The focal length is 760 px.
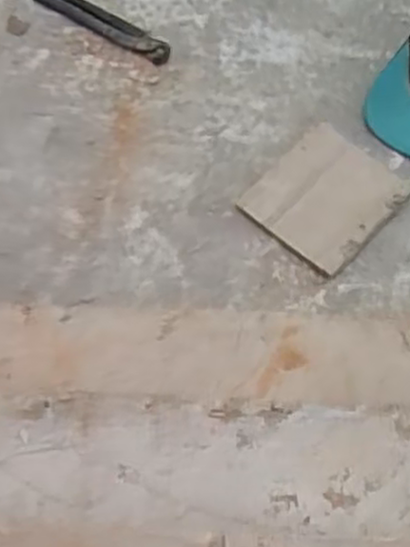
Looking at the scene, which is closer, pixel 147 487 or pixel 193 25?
pixel 147 487

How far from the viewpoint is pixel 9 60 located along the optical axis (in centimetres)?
123.4

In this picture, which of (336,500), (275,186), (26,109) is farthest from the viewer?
(26,109)

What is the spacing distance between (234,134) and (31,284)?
0.37 metres

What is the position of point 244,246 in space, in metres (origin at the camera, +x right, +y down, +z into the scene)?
(0.053, -0.036, 1.031)

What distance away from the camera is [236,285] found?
1.01 meters

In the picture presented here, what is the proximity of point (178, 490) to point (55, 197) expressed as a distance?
0.56 m

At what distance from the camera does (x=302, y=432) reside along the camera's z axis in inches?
25.06

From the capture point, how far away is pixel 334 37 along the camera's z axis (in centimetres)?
120.1

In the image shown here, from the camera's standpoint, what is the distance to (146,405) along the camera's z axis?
0.65 metres

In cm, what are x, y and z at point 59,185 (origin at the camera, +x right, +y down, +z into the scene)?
(-20.5, -12.5, 109.0)

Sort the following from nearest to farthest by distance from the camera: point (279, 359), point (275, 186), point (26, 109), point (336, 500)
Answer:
point (336, 500) → point (279, 359) → point (275, 186) → point (26, 109)

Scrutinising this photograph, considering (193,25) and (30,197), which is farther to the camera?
(193,25)

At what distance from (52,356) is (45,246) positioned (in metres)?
0.17

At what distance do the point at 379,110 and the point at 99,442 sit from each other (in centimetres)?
70.3

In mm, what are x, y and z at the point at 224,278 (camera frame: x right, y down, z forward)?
(26, 6, 1015)

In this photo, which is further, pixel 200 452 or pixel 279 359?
pixel 279 359

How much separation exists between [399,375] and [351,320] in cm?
10.0

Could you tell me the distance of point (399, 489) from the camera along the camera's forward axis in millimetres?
617

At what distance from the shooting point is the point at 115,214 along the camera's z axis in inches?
41.73

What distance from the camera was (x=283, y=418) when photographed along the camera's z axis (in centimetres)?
64.1

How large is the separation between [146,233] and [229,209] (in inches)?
4.77

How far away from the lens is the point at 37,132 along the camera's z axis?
1151 millimetres
